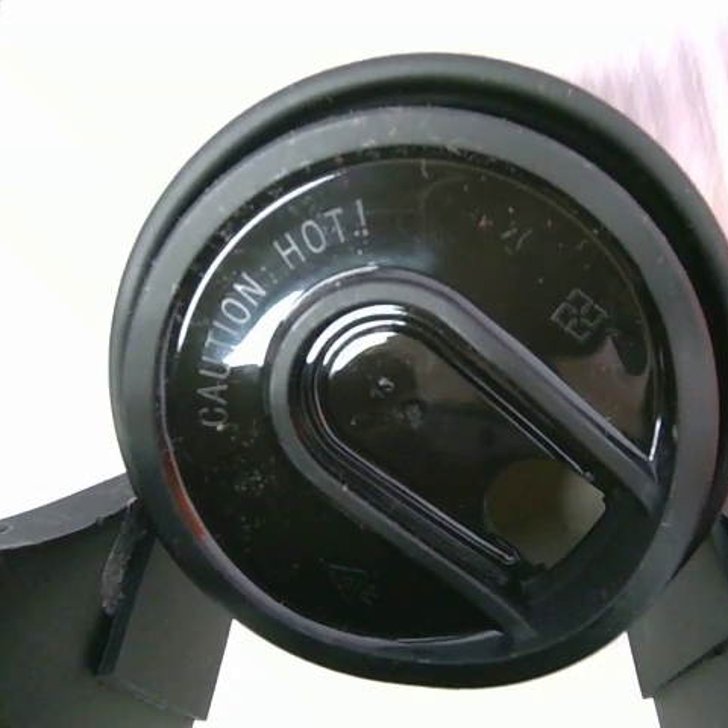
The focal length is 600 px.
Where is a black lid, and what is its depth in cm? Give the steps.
Location: (396, 299)
Opposite edges: (192, 160), (668, 576)
Size in pixels = √((668 - 192)² + (576 - 160)²) = 632 px
Actual size ≈ 7.6 cm
Distance = focal length · actual size / size in pixels = 600 · 7.6 / 632 = 7.2 cm
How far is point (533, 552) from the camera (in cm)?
7.5
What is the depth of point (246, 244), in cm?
7.0
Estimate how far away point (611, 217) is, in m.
0.07
